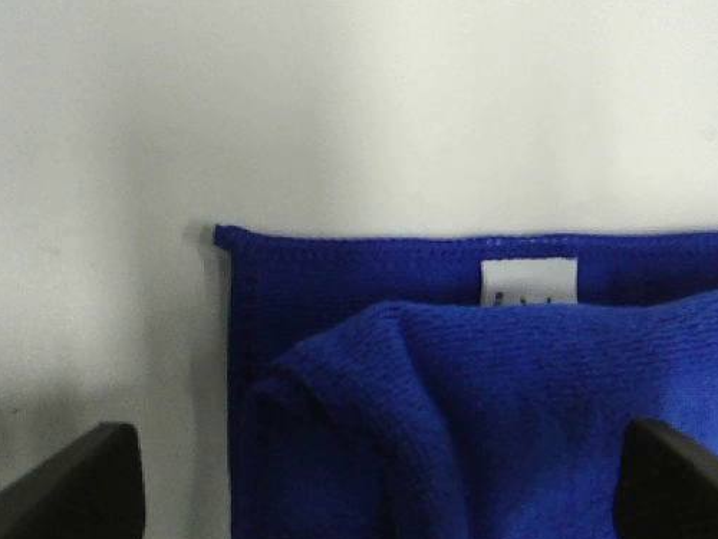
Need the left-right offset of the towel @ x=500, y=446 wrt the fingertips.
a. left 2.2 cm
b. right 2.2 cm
b
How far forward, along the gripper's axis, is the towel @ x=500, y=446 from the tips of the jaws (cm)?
0.8 cm.
